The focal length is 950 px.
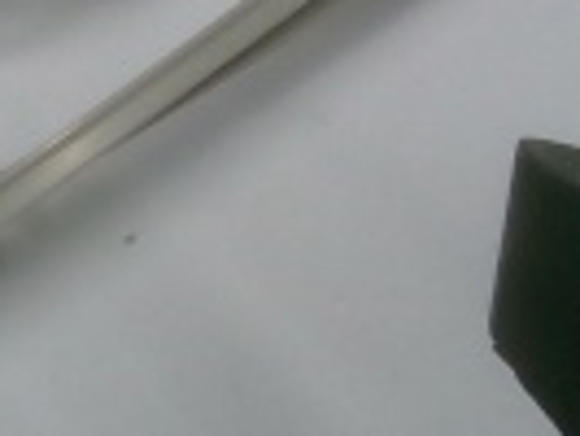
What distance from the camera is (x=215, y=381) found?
218mm

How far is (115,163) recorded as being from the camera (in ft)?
0.81

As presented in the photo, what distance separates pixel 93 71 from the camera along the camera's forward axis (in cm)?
26.2

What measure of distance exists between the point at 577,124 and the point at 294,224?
0.08m

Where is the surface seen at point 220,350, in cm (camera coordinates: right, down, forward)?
(-1.7, 3.0, 22.2)

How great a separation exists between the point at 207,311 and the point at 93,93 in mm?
73

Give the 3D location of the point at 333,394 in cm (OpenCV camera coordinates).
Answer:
(0.8, 3.8, 21.9)

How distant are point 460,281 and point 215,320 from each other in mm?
59

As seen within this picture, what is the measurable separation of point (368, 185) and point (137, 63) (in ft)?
0.24

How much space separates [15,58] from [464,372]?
14.5cm

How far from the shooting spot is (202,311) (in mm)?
226

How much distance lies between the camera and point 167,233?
0.775 ft

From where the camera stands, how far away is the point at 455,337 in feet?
0.76

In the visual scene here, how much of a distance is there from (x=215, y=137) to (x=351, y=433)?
0.08 m

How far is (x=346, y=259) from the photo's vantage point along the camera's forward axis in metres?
0.24

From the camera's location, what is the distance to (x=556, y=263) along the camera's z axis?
0.10m

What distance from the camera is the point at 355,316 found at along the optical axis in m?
0.23

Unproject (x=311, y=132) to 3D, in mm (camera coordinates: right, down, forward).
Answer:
(5, -23, 258)
